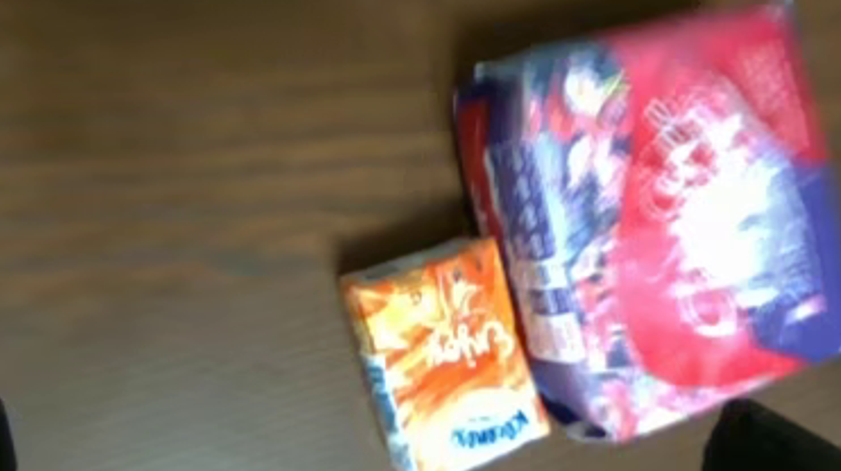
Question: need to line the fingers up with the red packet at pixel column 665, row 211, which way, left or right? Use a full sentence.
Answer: The lateral correction needed for the red packet at pixel column 665, row 211 is to the right.

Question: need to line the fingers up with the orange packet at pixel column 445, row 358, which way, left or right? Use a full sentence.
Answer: The lateral correction needed for the orange packet at pixel column 445, row 358 is to the right.

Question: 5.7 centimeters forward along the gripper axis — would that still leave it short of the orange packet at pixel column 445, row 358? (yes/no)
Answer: Yes

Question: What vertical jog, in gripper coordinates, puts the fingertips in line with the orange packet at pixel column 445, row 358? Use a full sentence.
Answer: The up/down move of the end effector in its own frame that lines it up with the orange packet at pixel column 445, row 358 is 8.9 centimeters down.

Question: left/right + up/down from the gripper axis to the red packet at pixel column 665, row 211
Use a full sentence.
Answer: The alignment correction needed for the red packet at pixel column 665, row 211 in gripper coordinates is 10.0 centimeters right and 4.1 centimeters down.

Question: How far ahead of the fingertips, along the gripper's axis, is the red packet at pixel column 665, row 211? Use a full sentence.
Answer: For the fingertips to be even with the red packet at pixel column 665, row 211, the arm must advance 13.5 centimeters.

